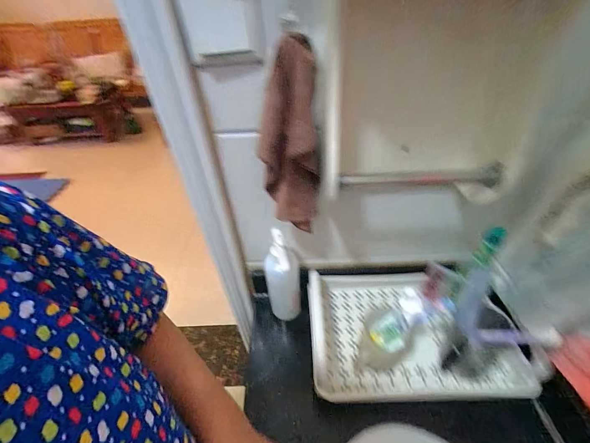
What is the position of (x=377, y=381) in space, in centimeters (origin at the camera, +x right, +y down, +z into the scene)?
(14.3, 27.8, 46.7)

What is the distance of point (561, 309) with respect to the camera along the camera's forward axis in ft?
1.11

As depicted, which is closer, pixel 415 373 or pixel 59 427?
pixel 59 427

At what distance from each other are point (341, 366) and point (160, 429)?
0.34 m

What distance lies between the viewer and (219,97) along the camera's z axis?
0.36 metres

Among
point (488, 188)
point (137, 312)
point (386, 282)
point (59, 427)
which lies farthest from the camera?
point (386, 282)

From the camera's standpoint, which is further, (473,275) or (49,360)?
(473,275)

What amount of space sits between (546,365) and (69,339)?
1.984 feet

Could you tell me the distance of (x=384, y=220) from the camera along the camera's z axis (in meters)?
0.52

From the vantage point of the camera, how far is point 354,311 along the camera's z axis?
22.30 inches

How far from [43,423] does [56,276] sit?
0.10 meters

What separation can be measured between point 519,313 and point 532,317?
20 mm

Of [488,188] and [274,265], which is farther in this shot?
[274,265]

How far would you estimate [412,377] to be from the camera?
47.2cm

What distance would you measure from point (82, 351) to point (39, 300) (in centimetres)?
4.9

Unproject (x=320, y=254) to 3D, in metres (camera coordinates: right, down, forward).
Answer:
(0.056, 0.073, 0.595)

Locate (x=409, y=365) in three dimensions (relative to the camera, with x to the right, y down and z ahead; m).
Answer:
(0.208, 0.261, 0.490)

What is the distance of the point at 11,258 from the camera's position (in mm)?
181

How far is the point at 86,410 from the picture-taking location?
0.18 meters

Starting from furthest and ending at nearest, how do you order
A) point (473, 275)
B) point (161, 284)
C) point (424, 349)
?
1. point (424, 349)
2. point (473, 275)
3. point (161, 284)

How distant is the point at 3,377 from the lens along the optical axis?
15.5cm

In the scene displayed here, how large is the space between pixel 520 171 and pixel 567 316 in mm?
187

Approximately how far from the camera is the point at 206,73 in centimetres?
34.2
